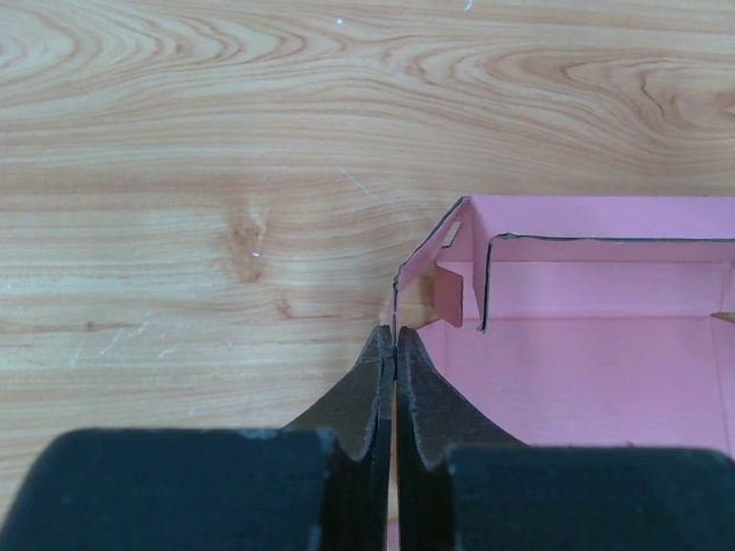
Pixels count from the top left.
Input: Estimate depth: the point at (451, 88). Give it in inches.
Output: Maybe 9.1 in.
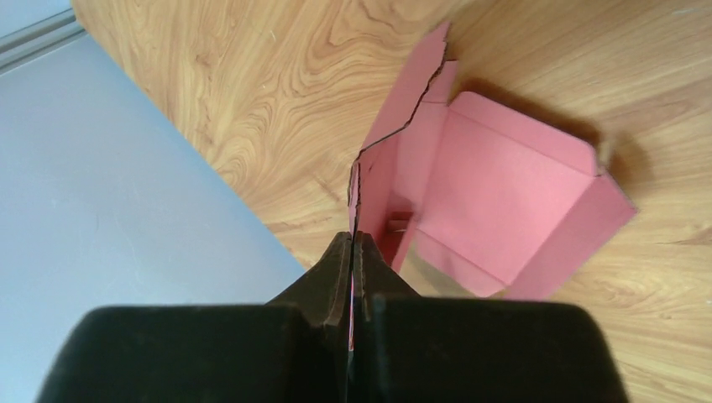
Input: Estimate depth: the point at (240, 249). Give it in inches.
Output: Maybe 26.6 in.
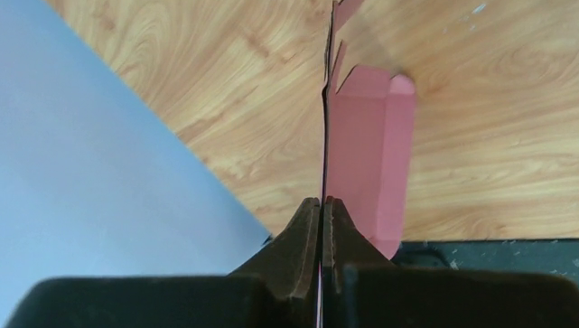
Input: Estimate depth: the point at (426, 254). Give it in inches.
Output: Maybe 17.3 in.
